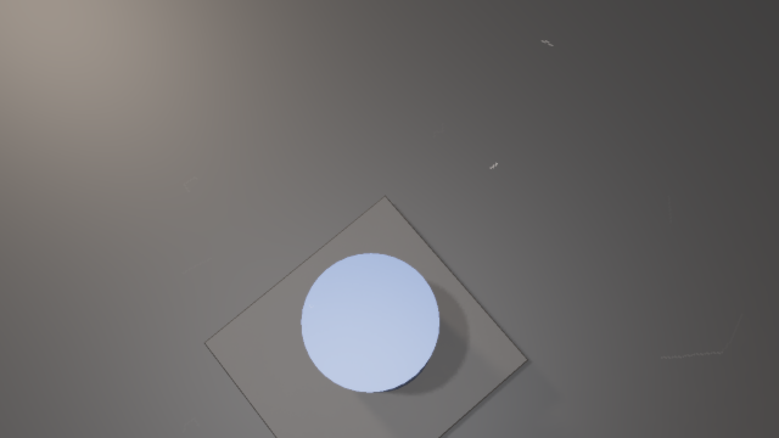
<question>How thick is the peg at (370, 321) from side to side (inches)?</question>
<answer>1.6</answer>
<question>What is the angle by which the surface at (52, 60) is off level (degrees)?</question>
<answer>0</answer>
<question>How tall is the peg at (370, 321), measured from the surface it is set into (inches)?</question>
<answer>2.1</answer>
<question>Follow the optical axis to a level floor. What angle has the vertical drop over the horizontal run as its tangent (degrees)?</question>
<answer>76</answer>
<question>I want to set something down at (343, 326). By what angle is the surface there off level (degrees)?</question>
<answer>0</answer>
